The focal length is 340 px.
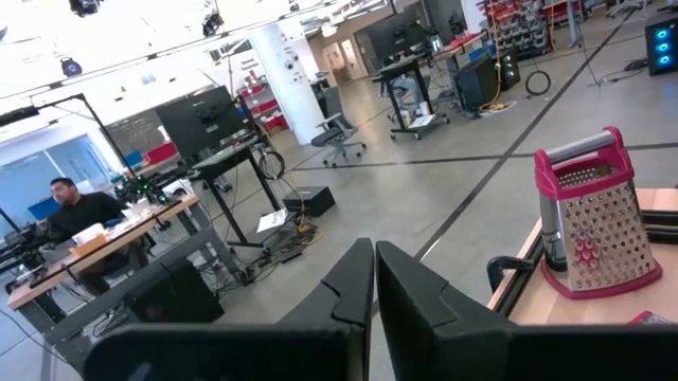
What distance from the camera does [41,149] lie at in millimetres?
4232

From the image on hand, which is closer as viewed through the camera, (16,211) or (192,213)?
(192,213)

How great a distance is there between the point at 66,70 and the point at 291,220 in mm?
3478

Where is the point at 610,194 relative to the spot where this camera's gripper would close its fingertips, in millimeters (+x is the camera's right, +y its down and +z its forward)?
(372, -18, 373)

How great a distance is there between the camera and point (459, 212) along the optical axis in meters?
2.537

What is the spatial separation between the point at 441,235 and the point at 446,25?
3.703m

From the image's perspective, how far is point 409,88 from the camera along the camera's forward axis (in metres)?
4.907

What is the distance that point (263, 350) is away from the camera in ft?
0.117

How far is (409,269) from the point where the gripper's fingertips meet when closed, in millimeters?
28

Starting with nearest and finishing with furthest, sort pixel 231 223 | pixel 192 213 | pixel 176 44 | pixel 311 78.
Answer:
pixel 192 213 < pixel 231 223 < pixel 176 44 < pixel 311 78

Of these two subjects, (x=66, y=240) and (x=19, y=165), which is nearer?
(x=66, y=240)

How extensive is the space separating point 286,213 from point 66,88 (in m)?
3.314

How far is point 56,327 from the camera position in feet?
7.268

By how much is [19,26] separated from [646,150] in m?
5.979

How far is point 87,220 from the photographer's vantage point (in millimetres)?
2643

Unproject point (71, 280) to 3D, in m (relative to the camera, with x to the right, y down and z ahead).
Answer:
(-1.875, 0.605, 2.350)

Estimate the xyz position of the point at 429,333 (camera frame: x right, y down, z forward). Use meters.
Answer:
(0.015, 0.024, 0.059)

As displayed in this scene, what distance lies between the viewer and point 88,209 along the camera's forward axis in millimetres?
2670

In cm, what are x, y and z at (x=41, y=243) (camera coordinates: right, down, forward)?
(-214.4, 35.9, 242.1)

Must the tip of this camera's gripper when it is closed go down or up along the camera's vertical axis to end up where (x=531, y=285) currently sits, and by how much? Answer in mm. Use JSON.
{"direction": "down", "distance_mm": 144}

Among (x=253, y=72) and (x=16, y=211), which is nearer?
(x=16, y=211)

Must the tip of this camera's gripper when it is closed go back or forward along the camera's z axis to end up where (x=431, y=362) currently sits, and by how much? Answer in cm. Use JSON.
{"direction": "back", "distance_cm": 5.0}

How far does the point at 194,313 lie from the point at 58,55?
382.9 centimetres

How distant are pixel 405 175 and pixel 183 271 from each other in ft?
7.305

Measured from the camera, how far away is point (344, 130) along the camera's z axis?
189.80 inches

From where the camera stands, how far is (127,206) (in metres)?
2.872

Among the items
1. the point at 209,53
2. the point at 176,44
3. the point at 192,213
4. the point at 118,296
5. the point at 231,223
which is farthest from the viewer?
the point at 209,53
